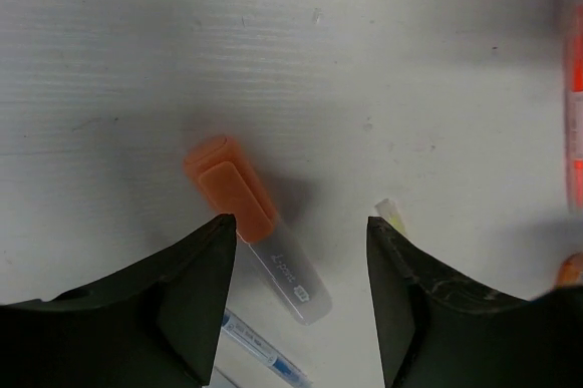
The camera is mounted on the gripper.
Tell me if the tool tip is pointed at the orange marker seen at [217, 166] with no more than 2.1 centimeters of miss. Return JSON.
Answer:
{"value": false}
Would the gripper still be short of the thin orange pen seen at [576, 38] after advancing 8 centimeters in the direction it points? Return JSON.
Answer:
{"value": true}
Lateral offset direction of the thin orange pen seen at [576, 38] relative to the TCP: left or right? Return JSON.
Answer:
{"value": "right"}
